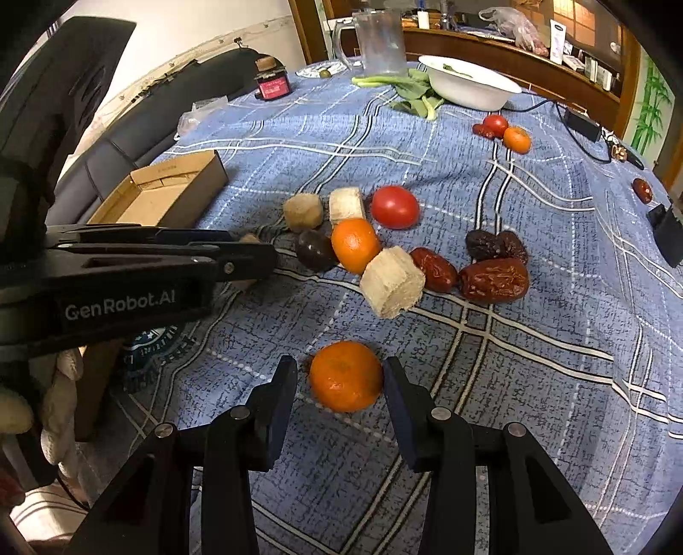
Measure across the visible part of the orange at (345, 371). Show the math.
Physical size ≈ 3.3 cm
Opposite edges: (345, 340), (345, 413)
Apparent size = 413 − 340 = 73 px
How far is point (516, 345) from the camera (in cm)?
12.1
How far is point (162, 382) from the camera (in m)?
0.142
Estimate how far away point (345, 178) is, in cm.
21.0
